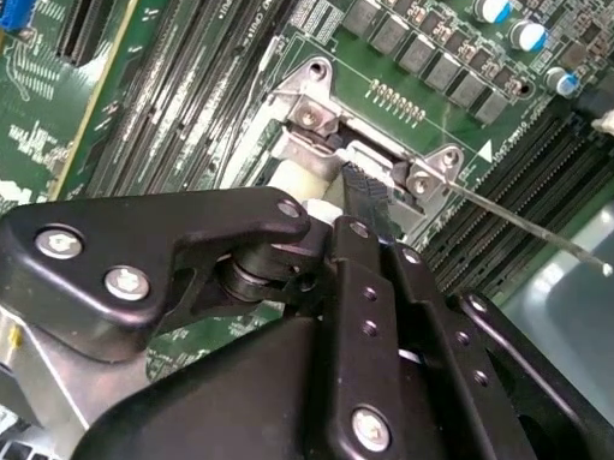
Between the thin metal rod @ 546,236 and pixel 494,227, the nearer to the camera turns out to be the thin metal rod @ 546,236.
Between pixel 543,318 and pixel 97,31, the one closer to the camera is pixel 97,31.
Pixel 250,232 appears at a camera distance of 100 millimeters.
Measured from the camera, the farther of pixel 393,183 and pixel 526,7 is pixel 393,183.
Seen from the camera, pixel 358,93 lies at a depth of 157 millimeters.
